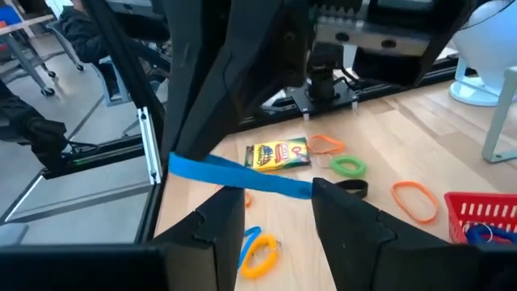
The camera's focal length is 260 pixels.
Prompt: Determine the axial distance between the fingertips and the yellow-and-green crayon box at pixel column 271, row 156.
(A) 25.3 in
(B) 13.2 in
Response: B

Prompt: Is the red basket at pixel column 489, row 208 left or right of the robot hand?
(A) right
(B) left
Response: A

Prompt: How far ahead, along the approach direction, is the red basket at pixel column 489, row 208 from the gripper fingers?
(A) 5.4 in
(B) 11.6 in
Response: A

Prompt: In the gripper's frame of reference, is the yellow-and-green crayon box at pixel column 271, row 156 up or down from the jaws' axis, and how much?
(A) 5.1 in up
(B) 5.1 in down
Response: B

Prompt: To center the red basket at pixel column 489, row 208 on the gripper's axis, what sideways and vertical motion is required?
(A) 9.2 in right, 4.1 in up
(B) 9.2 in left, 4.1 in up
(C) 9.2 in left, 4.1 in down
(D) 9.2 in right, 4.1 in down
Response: D

